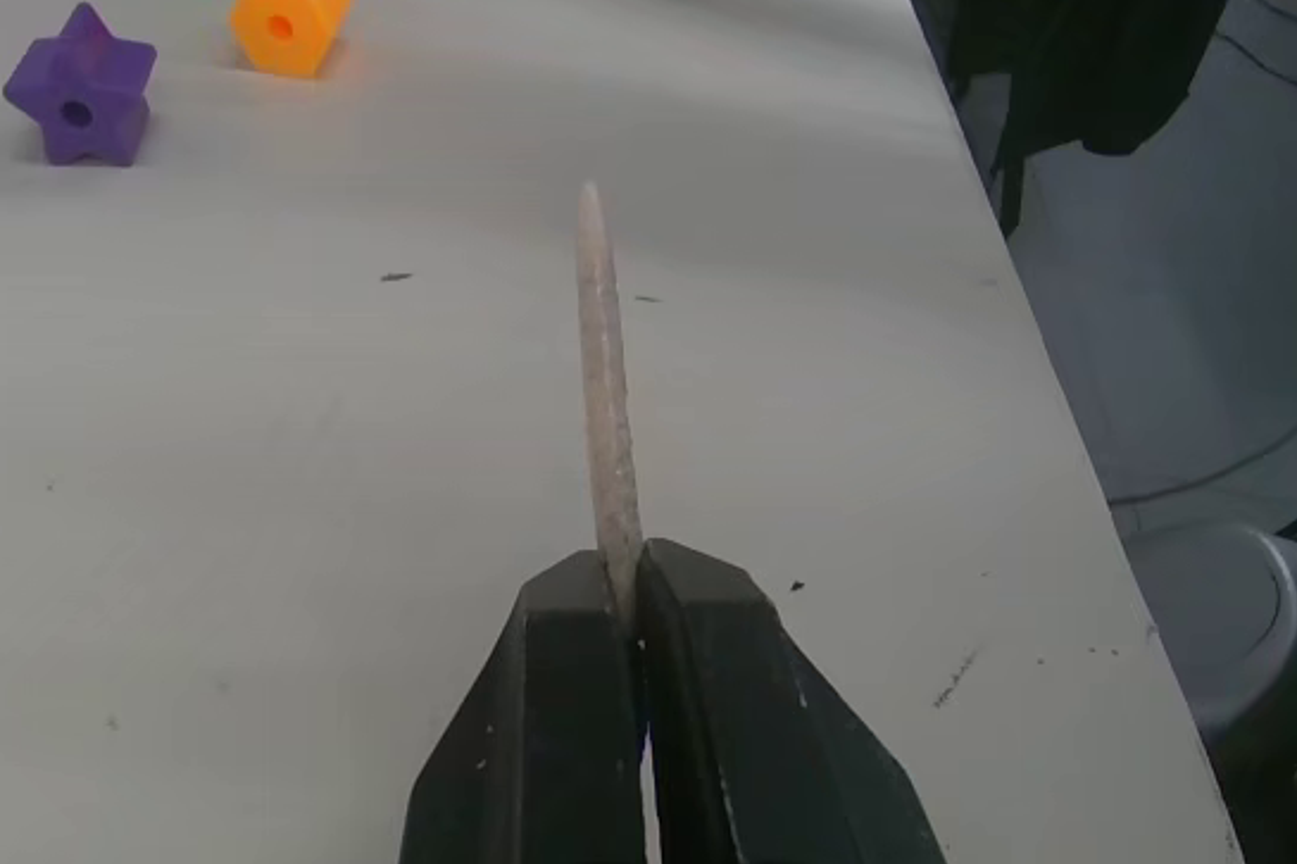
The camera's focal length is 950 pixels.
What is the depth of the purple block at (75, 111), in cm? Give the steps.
True span ~ 3.6 cm
Opposite edges: (48, 155), (121, 41)
Span in pixels = sqrt((121 - 48)**2 + (155 - 41)**2) = 135 px
Distance from the camera = focal length * true span / span in pixels = 950 * 3.6 / 135 = 25.3 cm
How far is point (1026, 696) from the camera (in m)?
0.168
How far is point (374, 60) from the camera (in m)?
0.304
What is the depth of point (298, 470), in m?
0.187
